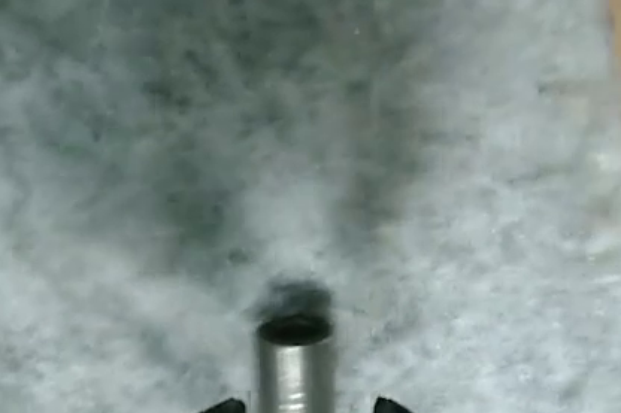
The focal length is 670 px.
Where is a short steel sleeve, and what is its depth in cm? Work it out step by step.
Position in the image: (293, 392)
Edges: (256, 398), (333, 398)
Size in the image = 333 - 256 = 77 px
Actual size ≈ 1.8 cm
Distance from the camera = focal length * actual size / size in the image = 670 * 1.8 / 77 = 15.7 cm
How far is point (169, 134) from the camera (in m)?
0.134
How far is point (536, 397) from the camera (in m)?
0.186
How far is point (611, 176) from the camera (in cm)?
17.2
